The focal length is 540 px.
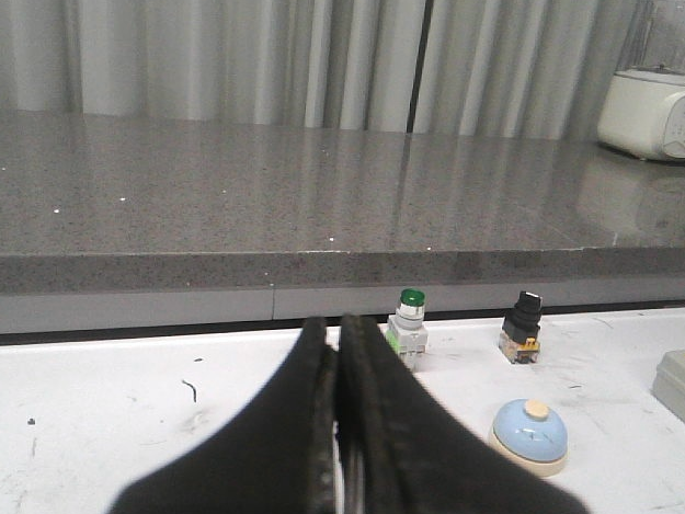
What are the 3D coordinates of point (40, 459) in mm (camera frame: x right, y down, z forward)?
(-227, 152, 413)

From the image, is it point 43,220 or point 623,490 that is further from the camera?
point 43,220

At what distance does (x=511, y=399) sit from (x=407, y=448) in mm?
500

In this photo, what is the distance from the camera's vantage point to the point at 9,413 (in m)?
0.451

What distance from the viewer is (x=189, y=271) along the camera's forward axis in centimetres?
54.7

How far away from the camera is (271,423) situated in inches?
3.03

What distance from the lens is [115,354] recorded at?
1.763 feet

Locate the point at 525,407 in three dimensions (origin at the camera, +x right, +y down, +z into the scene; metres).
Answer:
(0.153, 0.126, 0.459)

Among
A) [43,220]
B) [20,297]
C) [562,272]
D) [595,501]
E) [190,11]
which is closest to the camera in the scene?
[595,501]

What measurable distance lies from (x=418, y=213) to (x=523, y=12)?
71.2 centimetres

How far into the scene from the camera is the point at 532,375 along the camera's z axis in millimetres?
570

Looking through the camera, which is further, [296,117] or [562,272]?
[296,117]

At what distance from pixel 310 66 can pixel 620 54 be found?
0.742 meters

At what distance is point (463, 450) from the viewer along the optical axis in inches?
2.80

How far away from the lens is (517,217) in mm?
734

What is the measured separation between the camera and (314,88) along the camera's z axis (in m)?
1.111

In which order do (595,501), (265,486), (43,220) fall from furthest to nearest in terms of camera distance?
(43,220) → (595,501) → (265,486)

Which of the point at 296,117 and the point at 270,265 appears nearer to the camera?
the point at 270,265

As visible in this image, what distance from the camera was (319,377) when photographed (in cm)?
9.6

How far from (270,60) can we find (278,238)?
602 millimetres

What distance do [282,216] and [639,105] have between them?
86.8 centimetres

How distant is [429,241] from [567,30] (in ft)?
2.810

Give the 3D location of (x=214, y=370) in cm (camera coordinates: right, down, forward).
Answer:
(-12.4, 11.0, 52.8)
